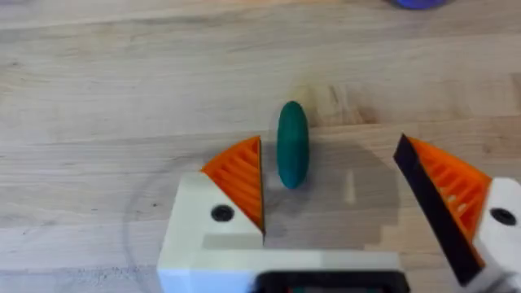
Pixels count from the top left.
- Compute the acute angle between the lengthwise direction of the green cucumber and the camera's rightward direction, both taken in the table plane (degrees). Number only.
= 90
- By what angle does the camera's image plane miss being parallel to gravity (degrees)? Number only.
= 85
